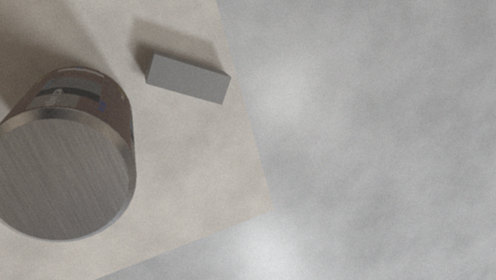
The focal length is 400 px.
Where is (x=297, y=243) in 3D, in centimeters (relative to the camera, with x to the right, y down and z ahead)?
(4.9, 10.1, 38.8)

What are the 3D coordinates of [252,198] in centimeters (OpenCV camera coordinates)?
(0.4, 5.3, 35.4)

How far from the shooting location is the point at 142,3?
27.0 centimetres

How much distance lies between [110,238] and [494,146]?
382mm

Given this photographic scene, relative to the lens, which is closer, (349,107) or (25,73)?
(25,73)

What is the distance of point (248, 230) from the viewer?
0.366 metres

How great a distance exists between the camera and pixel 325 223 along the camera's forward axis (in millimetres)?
389

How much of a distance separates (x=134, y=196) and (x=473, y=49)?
322 mm

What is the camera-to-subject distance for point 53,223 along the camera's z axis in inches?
7.62

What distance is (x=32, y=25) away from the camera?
0.255 metres

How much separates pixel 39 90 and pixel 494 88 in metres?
0.388

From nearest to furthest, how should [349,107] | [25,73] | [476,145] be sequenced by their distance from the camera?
[25,73] < [349,107] < [476,145]

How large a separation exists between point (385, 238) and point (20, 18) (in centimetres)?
38.3

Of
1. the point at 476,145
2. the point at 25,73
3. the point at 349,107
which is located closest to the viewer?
the point at 25,73

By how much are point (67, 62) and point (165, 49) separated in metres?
0.069

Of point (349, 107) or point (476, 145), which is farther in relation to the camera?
point (476, 145)

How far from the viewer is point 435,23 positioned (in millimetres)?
342

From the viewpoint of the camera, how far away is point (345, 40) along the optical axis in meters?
0.325

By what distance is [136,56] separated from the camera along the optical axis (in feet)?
0.924

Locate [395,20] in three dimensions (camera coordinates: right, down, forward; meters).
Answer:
(0.120, -0.097, 0.331)

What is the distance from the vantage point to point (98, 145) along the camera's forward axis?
0.186 metres
